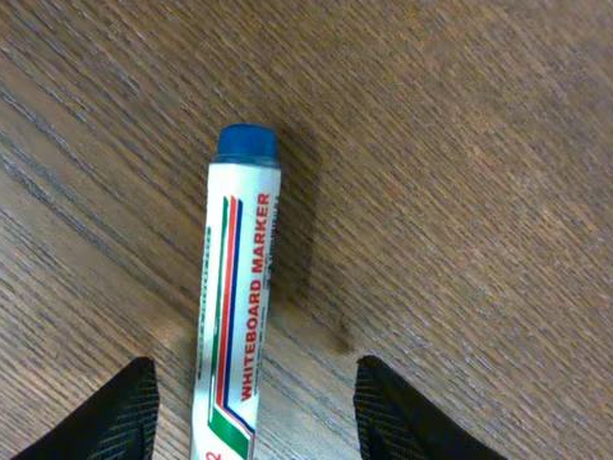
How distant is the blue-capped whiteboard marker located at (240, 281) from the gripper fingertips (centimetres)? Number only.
2.5

